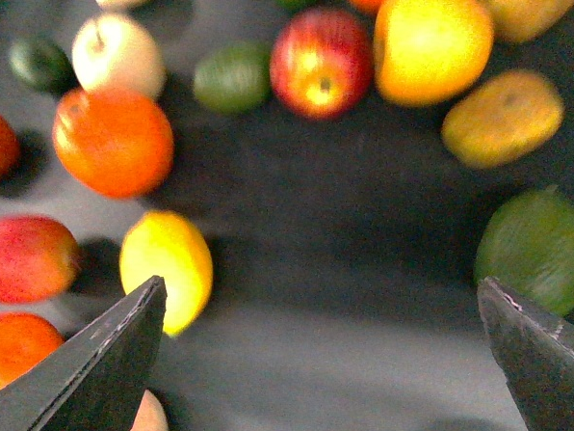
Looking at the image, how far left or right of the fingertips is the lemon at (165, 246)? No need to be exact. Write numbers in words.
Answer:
ninety-two millimetres left
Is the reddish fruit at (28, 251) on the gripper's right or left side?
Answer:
left
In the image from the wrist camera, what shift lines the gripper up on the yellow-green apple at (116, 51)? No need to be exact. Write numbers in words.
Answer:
one hundred sixty millimetres left / nineteen millimetres up
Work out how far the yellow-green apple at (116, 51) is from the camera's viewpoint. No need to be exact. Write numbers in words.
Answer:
three hundred thirty-four millimetres
